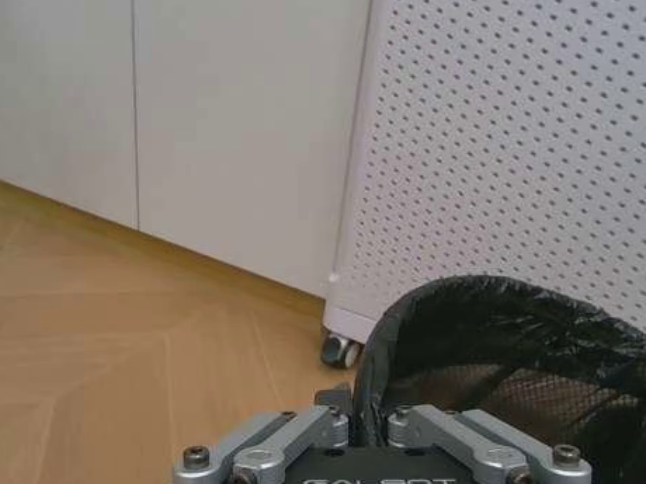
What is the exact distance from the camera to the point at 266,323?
3.044 feet

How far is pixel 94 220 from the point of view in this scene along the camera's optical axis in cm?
117.6

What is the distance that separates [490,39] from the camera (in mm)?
579

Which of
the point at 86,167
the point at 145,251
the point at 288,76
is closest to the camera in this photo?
the point at 288,76

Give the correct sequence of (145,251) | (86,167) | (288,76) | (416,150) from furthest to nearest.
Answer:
(145,251), (86,167), (288,76), (416,150)

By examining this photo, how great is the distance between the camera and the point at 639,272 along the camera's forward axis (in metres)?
0.576

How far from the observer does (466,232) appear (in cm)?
65.3

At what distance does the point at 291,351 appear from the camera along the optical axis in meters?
0.861

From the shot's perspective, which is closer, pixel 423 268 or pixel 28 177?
pixel 423 268

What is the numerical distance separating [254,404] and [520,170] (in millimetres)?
449

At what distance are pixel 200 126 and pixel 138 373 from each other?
1.224 ft

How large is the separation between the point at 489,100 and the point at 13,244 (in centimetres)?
94.4

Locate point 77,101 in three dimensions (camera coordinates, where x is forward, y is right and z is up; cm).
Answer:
(94.9, -41.2, 23.5)

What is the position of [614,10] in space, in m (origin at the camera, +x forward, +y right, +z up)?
(0.521, 0.273, 0.217)

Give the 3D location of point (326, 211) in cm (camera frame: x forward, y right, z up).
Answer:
(77.9, 0.5, 4.2)

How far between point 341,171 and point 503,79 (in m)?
0.243

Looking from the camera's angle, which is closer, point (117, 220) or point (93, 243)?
point (117, 220)

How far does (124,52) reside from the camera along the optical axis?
86.8cm

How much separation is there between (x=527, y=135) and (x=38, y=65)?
0.817 meters

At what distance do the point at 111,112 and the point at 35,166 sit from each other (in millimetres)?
246

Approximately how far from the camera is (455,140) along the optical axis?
627 millimetres

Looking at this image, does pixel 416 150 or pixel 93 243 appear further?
pixel 93 243

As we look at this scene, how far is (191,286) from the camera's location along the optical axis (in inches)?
40.14
